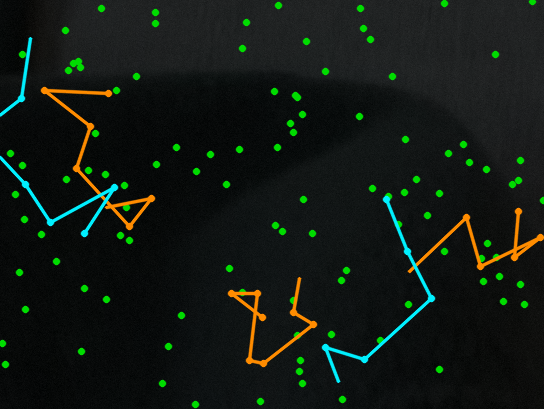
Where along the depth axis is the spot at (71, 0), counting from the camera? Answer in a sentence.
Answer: The spot at (71, 0) has a depth from the camera of 0.581 meters.
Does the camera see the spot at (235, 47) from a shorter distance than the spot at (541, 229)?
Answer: No.
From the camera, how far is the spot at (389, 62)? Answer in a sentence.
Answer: Relative to the camera, the spot at (389, 62) sits at a depth of 0.482 meters.
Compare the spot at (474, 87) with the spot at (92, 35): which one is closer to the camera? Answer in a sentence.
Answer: Of the spot at (474, 87) and the spot at (92, 35), the one in front from the camera's view is the spot at (474, 87).
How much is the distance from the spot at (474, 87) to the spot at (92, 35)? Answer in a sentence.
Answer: From the spot at (474, 87) to the spot at (92, 35) it is 0.210 meters.
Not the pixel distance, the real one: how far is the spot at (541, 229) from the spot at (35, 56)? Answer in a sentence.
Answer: From the spot at (541, 229) to the spot at (35, 56) it is 0.290 meters.
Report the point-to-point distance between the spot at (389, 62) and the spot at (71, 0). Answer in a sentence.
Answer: The straight-line distance between the spot at (389, 62) and the spot at (71, 0) is 0.189 meters.
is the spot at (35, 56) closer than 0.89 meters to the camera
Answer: Yes.
